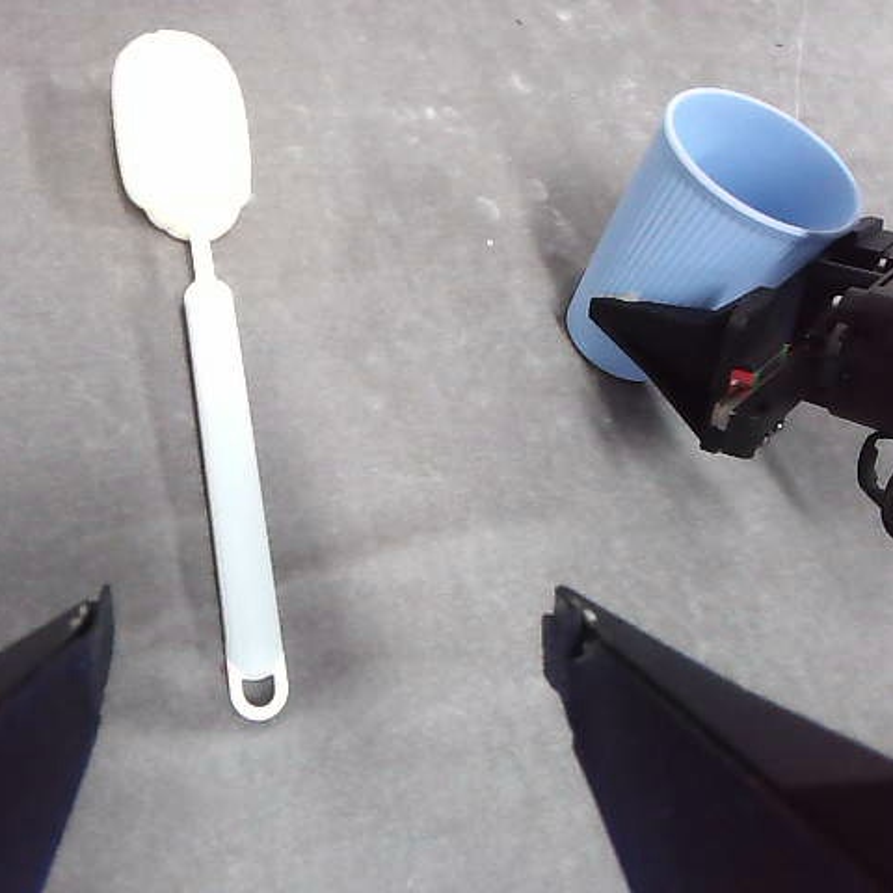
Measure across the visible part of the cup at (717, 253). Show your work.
Real size ≈ 6.6 cm
Endpoints: (620, 203), (775, 283)
Size in pixels = √((775 − 620)² + (283 − 203)²) = 174 px
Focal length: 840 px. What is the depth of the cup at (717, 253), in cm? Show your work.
Distance from the camera = focal length × real size / size in pixels = 840 × 6.6 / 174 = 31.9 cm
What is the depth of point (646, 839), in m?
0.102
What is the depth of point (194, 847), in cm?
25.4
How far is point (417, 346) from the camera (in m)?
0.374
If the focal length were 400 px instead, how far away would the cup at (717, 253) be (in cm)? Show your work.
Distance from the camera = focal length × real size / size in pixels = 400 × 6.6 / 174 = 15.2 cm
